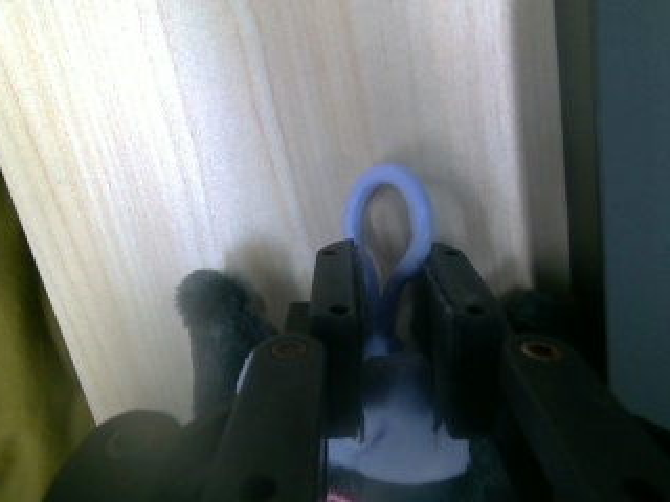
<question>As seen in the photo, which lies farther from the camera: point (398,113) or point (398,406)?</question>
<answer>point (398,113)</answer>
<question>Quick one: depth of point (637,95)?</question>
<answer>9.0 cm</answer>
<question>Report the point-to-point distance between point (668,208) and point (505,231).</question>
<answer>3.3 cm</answer>
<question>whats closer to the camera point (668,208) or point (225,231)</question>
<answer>point (668,208)</answer>
